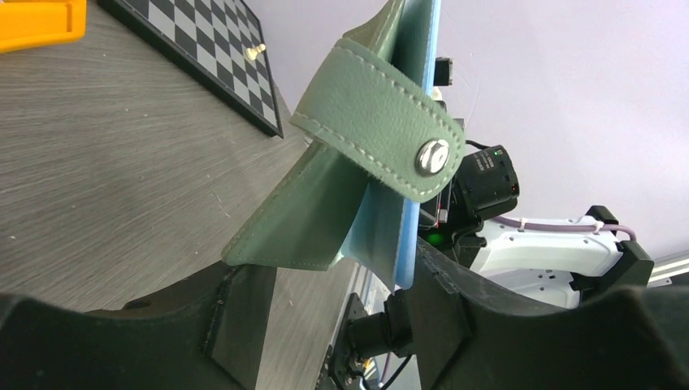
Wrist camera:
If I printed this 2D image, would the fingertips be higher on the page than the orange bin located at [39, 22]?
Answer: Nope.
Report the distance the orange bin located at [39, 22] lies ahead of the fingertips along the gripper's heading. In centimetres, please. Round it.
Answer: That'd be 16 centimetres.
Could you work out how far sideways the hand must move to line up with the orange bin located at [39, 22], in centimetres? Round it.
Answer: Best guess: 21 centimetres to the left.
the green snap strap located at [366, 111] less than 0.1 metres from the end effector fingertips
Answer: Yep.
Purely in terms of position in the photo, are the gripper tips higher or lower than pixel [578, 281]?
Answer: In the photo, the gripper tips appear higher than pixel [578, 281].
